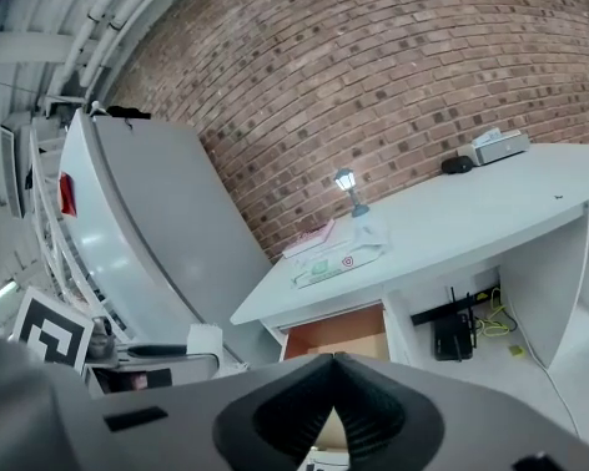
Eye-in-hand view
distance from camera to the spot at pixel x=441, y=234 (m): 0.26
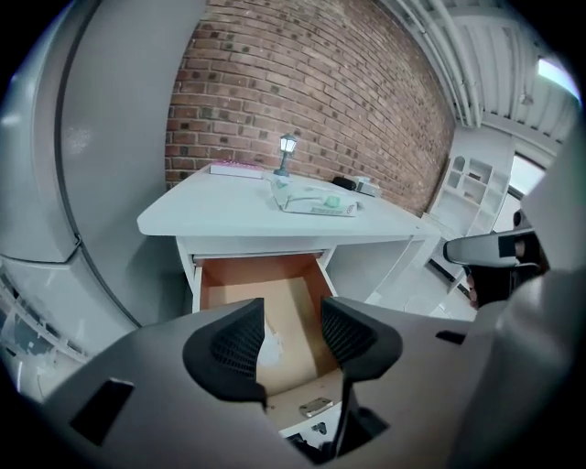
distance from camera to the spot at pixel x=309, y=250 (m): 0.33
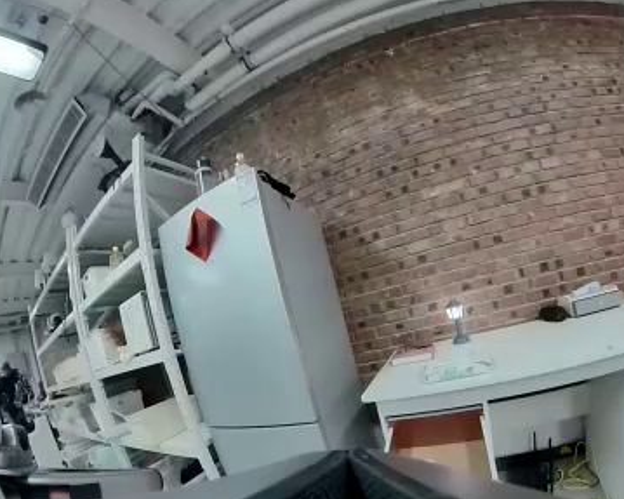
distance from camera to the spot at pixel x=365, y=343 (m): 1.23
